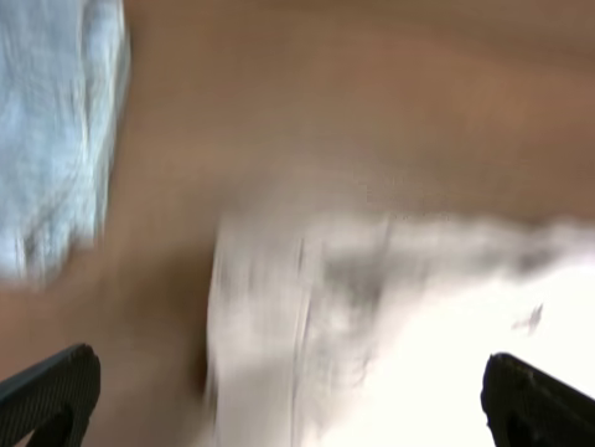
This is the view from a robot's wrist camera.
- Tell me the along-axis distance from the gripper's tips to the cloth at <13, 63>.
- About 8.1 inches
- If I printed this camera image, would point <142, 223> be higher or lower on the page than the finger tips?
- Higher
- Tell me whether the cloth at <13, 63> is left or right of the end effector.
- Left
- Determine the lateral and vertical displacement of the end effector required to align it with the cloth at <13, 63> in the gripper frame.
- Left: 7.1 inches and up: 2.0 inches
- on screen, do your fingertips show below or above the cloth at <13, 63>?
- Below
